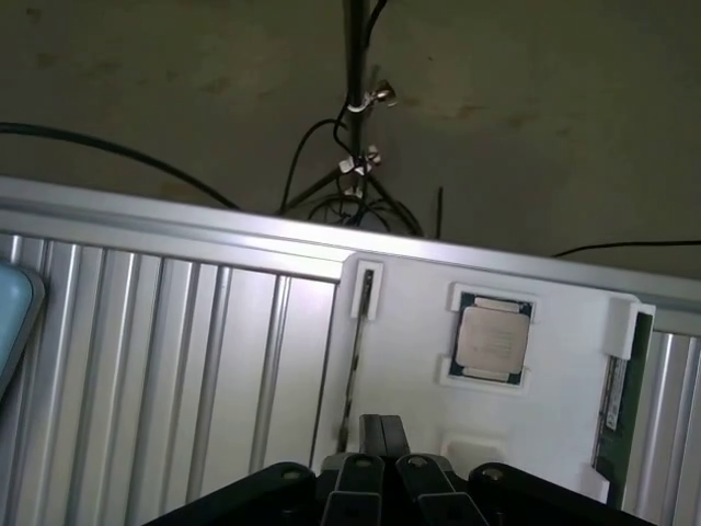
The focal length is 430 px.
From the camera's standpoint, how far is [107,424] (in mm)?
289

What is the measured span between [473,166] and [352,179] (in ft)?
1.668

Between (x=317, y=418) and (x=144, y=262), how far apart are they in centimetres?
15.7

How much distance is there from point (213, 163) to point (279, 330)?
0.970 meters

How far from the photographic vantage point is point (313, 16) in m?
1.166

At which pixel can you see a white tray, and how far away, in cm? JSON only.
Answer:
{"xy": [416, 368], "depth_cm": 28.0}

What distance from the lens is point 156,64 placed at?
1156 millimetres

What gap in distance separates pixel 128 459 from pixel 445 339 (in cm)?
22.8

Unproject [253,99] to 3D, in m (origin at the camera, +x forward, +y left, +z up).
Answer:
(1.158, 0.259, 0.455)

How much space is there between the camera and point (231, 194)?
1.144 meters

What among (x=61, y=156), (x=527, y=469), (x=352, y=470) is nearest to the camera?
(x=352, y=470)

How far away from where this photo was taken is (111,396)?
28.9cm

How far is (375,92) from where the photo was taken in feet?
1.543

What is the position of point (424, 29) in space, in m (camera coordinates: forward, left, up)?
(1.165, -0.204, 0.651)

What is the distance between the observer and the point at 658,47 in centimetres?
117.5

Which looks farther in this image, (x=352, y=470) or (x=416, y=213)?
(x=416, y=213)

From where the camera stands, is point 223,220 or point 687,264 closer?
point 223,220

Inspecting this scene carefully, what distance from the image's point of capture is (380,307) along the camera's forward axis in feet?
0.924
